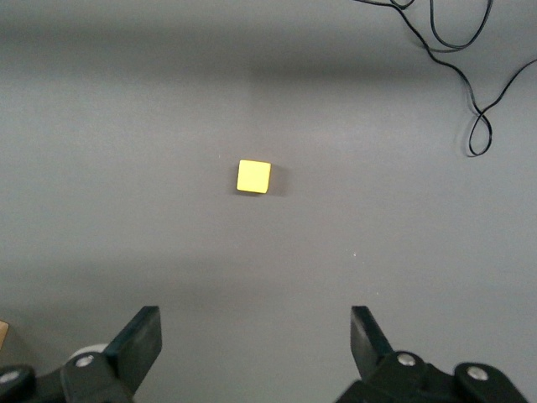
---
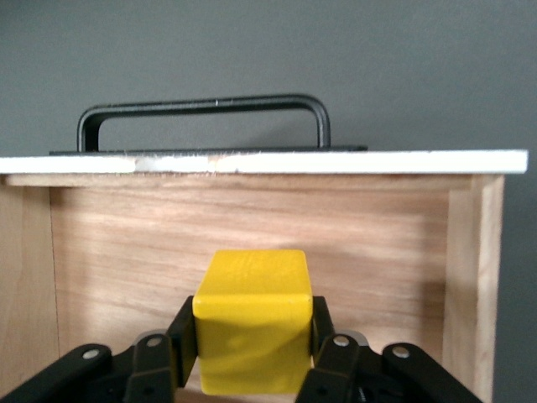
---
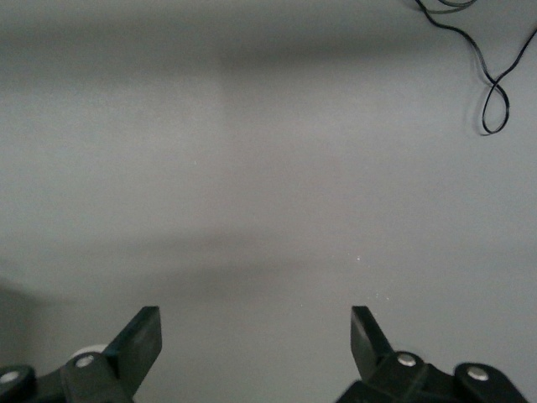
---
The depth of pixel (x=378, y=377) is 9.7 cm.
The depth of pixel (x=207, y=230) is 53.6 cm.
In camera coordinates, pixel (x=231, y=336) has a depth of 56.5 cm.
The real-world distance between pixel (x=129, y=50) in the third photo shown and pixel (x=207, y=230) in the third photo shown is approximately 30.5 cm.
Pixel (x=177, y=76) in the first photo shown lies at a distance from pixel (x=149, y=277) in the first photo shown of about 37.6 cm.
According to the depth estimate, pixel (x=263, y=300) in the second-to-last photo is 12.7 cm from the camera.
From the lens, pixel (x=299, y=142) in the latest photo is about 50.5 cm away.
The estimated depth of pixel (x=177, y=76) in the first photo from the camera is 57.9 cm.
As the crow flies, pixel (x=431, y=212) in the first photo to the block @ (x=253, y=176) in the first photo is 32.7 cm.
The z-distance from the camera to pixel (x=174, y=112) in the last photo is 50.7 cm.
